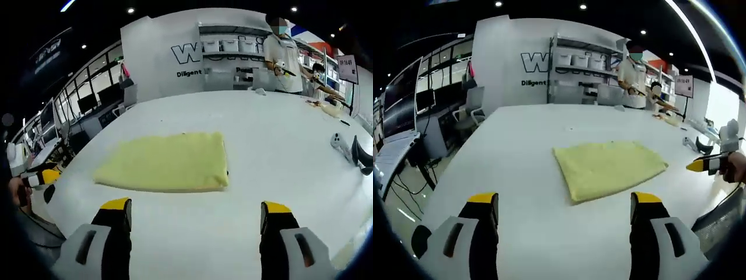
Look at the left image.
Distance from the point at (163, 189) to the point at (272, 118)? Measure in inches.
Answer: approx 19.2 in
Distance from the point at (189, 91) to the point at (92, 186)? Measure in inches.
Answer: approx 104.9 in
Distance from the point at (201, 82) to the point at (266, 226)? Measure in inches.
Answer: approx 109.4 in
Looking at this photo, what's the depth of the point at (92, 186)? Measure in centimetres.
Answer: 25.9 cm.
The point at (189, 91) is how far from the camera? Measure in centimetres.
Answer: The point at (189, 91) sits about 255.1 cm away.
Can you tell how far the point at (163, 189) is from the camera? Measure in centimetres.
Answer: Around 23.6 cm.
